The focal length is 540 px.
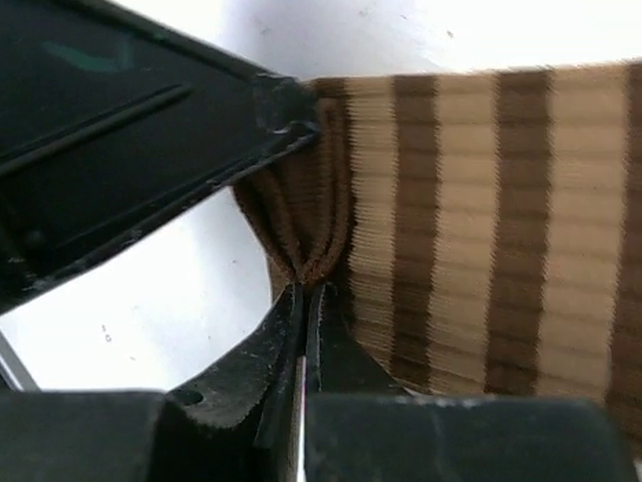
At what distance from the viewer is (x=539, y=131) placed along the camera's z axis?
0.107 meters

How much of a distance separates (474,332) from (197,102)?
0.081m

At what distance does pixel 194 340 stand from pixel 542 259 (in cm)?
13.7

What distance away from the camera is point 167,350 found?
0.218 meters

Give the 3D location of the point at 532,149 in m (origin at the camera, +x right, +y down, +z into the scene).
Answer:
(0.043, -0.019, 0.108)

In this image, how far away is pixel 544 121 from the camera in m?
0.106

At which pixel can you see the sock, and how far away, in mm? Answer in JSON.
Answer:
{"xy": [539, 222], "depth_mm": 109}

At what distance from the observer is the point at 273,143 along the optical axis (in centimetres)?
13.2

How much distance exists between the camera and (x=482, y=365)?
122 mm

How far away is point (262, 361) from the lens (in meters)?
0.093

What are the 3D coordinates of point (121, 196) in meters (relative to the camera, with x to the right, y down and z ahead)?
(-0.043, -0.010, 0.118)

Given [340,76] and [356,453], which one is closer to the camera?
[356,453]

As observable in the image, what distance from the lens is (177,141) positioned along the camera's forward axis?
122mm

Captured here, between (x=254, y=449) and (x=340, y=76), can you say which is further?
(x=340, y=76)

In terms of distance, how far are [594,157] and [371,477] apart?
0.090 metres

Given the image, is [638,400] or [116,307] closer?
[638,400]

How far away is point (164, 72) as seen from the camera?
11.8 cm
